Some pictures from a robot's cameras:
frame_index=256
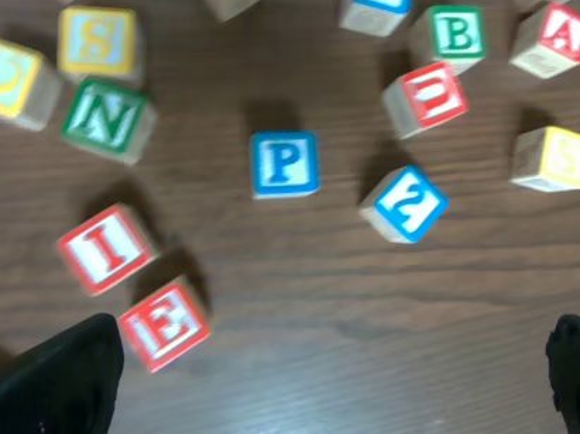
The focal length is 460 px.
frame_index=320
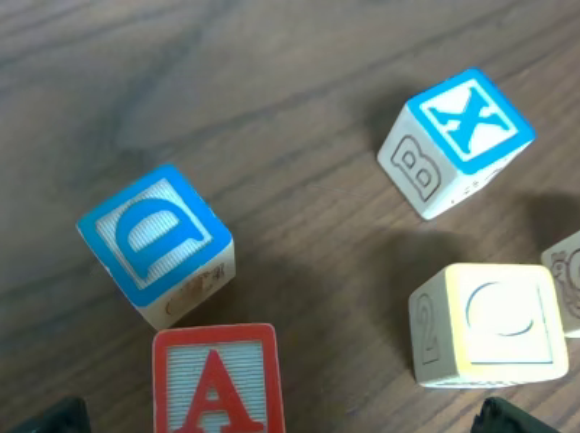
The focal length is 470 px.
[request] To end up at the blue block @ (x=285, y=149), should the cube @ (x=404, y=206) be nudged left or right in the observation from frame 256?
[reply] left
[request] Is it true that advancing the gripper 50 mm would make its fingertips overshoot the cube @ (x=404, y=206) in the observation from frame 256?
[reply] no
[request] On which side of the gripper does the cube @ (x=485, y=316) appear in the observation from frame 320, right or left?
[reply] right
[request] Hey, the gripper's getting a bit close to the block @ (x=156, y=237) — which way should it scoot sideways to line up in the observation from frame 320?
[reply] left
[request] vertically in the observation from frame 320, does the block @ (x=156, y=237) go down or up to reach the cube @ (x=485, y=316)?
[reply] down
